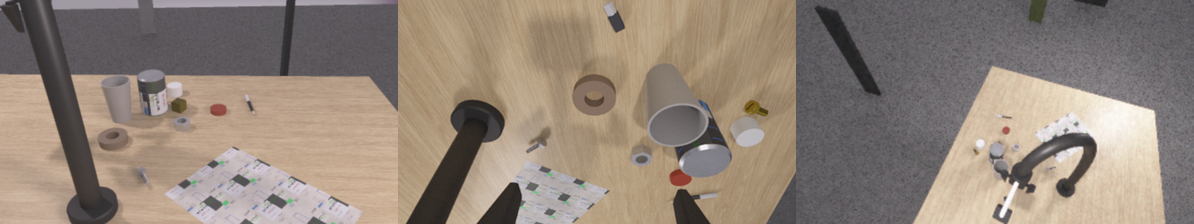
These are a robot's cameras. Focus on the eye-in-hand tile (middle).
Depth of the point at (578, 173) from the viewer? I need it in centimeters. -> 58.2 centimeters
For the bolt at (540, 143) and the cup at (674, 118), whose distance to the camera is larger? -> The bolt
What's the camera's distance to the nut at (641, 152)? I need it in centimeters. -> 50.4 centimeters
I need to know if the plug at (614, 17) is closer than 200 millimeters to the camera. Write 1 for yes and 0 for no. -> 0
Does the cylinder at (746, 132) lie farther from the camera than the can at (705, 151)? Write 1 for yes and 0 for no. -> 1
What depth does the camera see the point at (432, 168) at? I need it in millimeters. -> 580 millimeters
